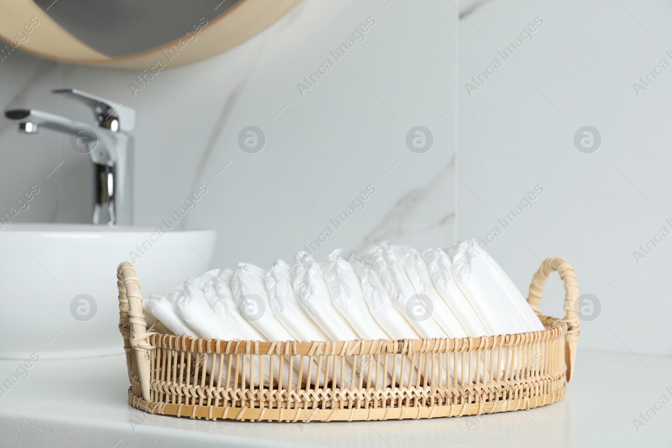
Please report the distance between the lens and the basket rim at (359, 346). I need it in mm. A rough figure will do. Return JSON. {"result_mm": 691}
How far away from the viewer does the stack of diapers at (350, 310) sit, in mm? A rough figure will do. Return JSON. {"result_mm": 707}
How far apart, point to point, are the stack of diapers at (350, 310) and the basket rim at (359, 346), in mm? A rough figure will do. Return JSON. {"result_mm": 34}
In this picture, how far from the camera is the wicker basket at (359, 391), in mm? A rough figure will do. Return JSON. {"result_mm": 707}
